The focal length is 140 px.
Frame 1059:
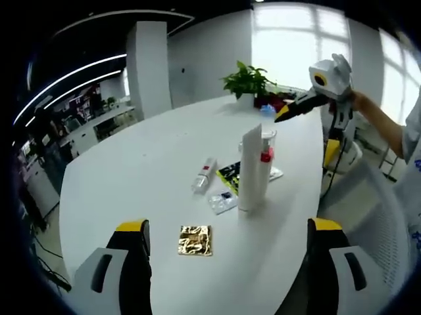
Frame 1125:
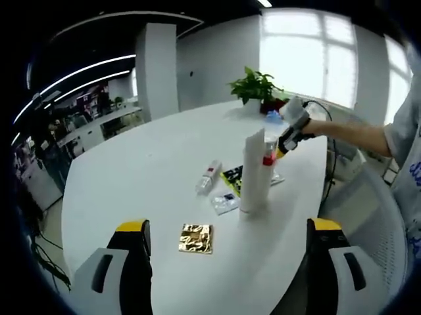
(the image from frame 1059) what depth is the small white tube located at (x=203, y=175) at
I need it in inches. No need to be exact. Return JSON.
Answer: {"value_in": 14}
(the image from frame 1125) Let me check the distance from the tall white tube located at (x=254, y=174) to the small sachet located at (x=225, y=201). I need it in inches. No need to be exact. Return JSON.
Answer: {"value_in": 6}
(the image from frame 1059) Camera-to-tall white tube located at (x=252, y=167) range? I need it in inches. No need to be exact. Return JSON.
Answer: {"value_in": 8}
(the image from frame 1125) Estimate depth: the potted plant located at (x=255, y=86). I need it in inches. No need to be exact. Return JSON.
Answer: {"value_in": 36}
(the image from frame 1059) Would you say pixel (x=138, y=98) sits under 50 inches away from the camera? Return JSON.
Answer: {"value": false}
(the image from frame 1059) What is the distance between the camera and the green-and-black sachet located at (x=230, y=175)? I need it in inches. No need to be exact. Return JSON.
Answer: {"value_in": 15}
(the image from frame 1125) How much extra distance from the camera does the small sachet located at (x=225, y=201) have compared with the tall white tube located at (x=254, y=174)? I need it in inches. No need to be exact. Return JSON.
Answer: {"value_in": 4}
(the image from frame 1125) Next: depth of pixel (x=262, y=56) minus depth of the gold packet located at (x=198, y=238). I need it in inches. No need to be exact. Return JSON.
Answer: {"value_in": 59}
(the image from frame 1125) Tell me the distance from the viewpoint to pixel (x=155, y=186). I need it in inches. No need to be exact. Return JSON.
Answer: {"value_in": 14}
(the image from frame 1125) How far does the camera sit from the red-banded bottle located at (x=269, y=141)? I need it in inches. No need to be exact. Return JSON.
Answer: {"value_in": 9}
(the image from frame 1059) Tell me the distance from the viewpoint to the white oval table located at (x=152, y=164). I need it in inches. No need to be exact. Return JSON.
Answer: {"value_in": 17}
